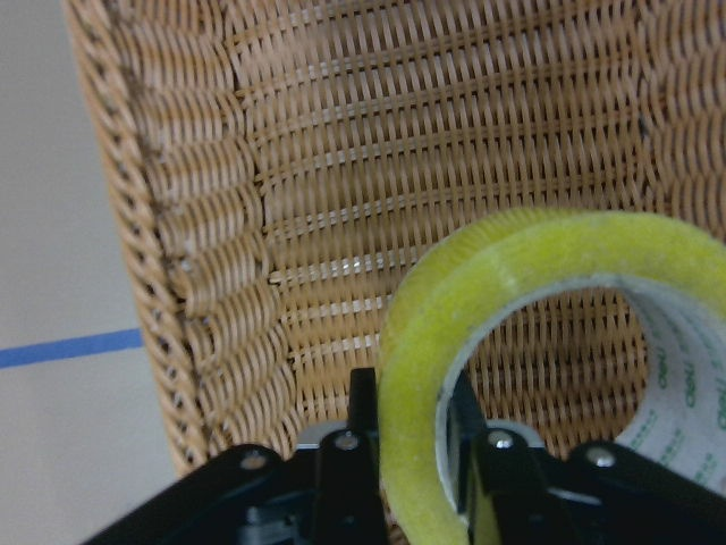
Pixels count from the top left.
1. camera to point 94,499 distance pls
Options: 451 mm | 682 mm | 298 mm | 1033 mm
298 mm
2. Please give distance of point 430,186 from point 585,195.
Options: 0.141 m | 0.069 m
0.069 m
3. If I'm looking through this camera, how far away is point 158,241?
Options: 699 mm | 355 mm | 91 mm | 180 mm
180 mm
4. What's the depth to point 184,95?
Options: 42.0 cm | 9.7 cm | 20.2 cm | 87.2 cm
20.2 cm
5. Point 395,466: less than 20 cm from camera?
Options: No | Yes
Yes
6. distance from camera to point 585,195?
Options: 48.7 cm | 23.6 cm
23.6 cm
